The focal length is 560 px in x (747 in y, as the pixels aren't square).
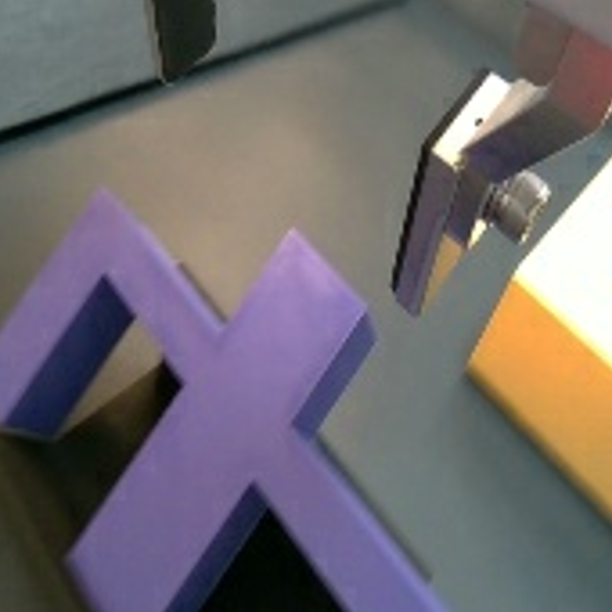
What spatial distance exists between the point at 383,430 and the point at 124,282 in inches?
5.32

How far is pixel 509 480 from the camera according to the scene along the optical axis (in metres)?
0.27

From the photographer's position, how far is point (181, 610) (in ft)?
0.55

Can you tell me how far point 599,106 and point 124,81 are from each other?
0.31m

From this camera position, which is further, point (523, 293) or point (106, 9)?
point (106, 9)

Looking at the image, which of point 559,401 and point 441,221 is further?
point 559,401

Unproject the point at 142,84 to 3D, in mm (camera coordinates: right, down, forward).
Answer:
(-108, -110, 359)

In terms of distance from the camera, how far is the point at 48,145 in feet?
0.99

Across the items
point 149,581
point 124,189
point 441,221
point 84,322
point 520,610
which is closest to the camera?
point 441,221

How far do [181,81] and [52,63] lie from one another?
9.2cm

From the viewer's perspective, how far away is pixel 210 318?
0.17m

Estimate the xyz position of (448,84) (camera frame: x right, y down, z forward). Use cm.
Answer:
(12.0, -14.1, 47.9)

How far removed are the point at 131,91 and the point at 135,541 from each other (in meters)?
0.26

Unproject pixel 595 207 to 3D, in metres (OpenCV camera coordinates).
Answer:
(0.156, -0.040, 0.313)

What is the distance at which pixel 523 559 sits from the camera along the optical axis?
0.810ft

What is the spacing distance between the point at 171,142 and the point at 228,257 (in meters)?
0.08

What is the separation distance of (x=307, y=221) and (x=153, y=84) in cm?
13.1

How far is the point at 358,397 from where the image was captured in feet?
0.88

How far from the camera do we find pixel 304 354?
0.16 meters

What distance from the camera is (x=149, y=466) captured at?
164 mm

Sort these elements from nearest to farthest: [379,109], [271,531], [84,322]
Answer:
1. [84,322]
2. [271,531]
3. [379,109]

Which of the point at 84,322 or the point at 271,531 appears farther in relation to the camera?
the point at 271,531

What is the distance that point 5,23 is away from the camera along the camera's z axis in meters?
0.29
